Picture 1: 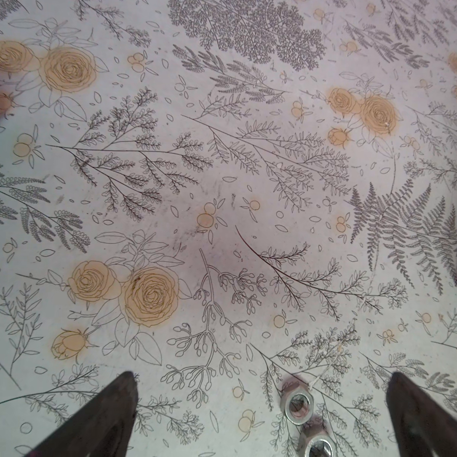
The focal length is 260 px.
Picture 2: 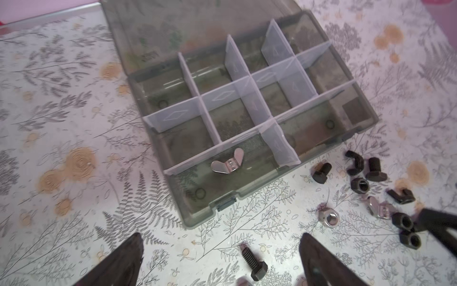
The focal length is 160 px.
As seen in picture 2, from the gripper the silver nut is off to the right.
